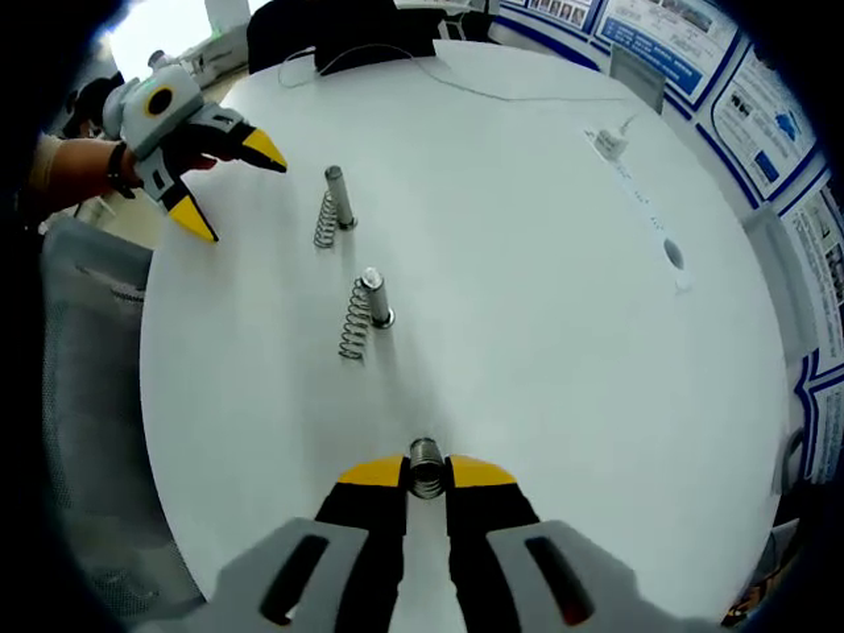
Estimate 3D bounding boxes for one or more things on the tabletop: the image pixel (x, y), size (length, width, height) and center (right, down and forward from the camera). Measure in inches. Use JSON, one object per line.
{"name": "metal pin", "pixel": [334, 177], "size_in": [0.5, 0.5, 2.3], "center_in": [-2.3, -3.2, 7.1]}
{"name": "metal pin", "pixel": [381, 314], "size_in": [0.5, 0.5, 2.2], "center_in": [-0.9, -0.3, 6.2]}

